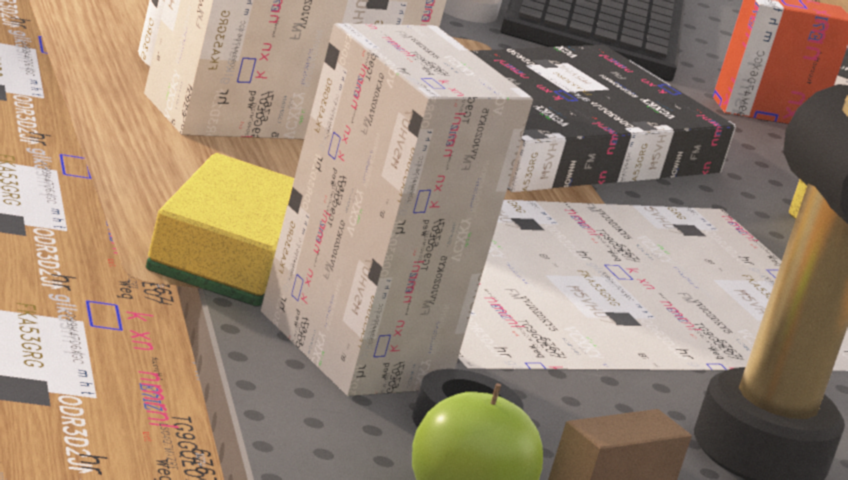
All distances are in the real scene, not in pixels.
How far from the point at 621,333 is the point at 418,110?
10.52 inches

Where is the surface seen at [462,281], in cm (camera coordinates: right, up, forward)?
(1.9, -2.1, 133.7)

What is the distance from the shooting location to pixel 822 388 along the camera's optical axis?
136.0 centimetres

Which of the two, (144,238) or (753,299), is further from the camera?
(753,299)

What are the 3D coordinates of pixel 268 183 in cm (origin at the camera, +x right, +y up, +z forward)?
(-8.6, 3.1, 146.2)

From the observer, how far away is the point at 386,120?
129.7 centimetres

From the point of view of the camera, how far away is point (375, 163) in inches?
51.39

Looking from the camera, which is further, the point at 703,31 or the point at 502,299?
the point at 703,31

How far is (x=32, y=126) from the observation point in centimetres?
329.1

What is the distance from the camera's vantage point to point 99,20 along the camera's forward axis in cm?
173.3

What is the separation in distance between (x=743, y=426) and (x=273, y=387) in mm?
241

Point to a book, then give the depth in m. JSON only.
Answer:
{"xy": [605, 120], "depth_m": 1.699}

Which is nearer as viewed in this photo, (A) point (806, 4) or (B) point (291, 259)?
(B) point (291, 259)

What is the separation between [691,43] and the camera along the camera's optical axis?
2.014 metres

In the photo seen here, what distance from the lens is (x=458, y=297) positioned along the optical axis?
1.341 metres

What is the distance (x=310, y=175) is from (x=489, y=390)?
14.3 cm

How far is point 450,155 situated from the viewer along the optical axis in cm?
129.3

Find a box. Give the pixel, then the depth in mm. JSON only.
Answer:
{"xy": [781, 57], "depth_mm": 1871}

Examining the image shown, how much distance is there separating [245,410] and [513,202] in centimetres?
37.9
